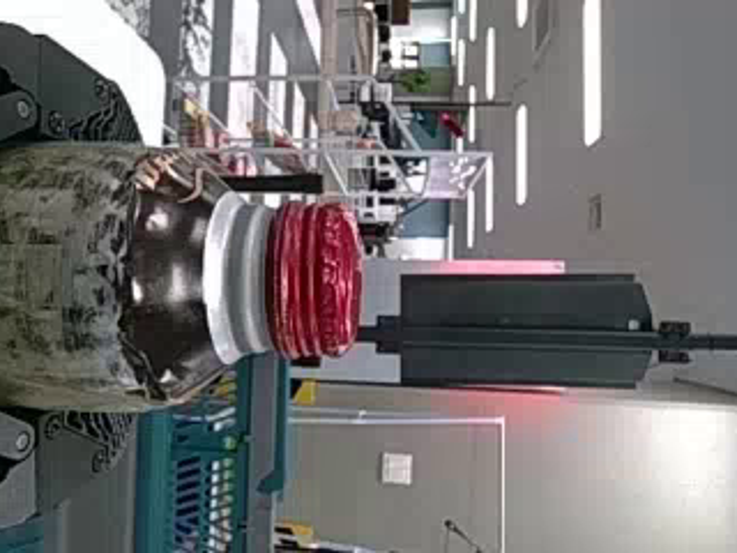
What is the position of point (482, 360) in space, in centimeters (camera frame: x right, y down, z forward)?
(33.8, 25.3, 153.2)

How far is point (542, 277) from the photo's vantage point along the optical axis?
158.6 cm

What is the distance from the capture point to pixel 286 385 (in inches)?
21.25

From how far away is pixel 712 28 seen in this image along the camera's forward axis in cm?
289.7

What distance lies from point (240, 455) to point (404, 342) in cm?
96.1

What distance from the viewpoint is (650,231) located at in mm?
3310

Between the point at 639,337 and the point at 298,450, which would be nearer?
the point at 639,337

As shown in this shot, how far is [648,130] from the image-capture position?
136.47 inches

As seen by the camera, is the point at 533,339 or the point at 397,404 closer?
the point at 533,339

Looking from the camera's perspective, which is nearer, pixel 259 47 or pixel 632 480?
pixel 632 480

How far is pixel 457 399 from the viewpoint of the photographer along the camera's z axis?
2215 millimetres

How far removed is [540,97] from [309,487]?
523.9cm

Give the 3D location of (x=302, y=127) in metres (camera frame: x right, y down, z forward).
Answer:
(-0.744, -1.663, 5.531)

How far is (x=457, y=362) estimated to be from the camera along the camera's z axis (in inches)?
60.57

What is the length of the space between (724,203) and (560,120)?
2.789 m

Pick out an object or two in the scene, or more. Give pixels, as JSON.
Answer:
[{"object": "dark bottle", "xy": [173, 286]}]

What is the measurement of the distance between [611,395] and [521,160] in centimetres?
451.5

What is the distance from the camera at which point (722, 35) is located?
2816 millimetres
